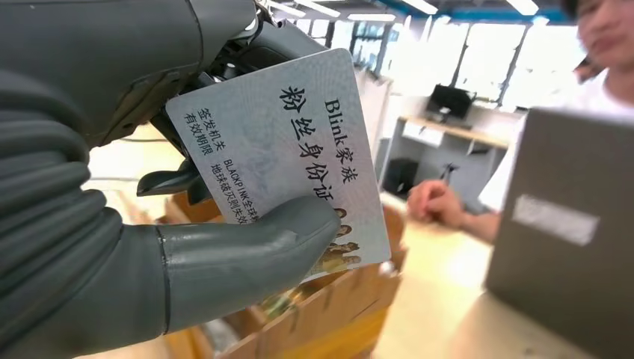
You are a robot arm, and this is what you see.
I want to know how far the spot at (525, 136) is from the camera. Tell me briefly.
Seen from the camera, the spot at (525, 136) lies at a depth of 29.9 centimetres.
